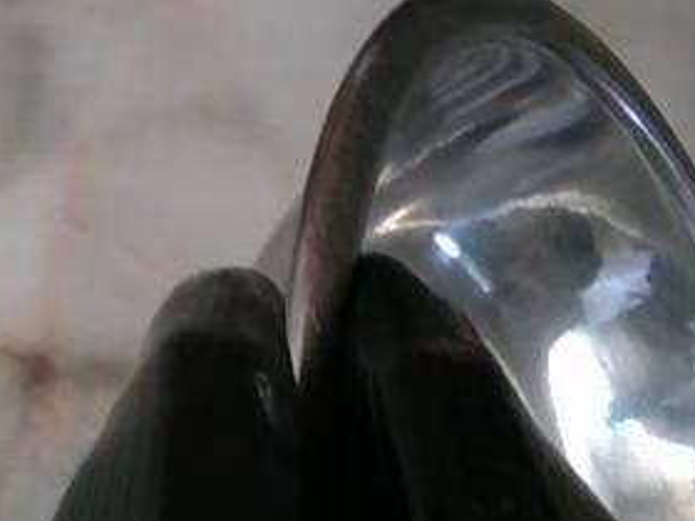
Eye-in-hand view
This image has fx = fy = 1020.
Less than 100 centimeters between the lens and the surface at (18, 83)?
yes
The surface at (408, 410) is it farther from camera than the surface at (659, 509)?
no
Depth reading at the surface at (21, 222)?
Around 66.3 centimeters.
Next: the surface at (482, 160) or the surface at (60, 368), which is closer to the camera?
Looks like the surface at (482, 160).
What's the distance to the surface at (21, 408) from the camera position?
Maybe 64.7 centimeters.
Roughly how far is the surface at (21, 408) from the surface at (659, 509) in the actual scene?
Roughly 52.3 centimeters.
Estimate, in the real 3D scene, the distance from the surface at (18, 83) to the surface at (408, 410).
It comes to 66.8 centimeters.
